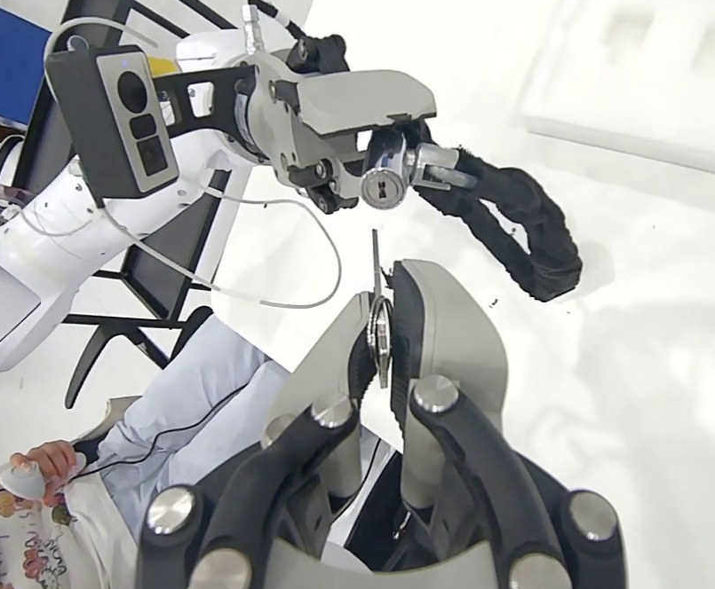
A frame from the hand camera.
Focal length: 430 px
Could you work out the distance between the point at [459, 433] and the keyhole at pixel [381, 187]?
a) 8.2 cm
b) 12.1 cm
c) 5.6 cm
b
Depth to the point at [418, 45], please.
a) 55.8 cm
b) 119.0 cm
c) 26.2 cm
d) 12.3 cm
a
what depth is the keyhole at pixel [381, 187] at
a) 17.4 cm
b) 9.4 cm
a
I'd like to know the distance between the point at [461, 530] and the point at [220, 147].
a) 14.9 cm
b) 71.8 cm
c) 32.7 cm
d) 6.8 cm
c
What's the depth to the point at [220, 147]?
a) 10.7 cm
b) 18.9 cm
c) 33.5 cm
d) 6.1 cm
c
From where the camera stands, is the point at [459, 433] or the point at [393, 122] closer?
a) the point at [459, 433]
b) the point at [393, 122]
a
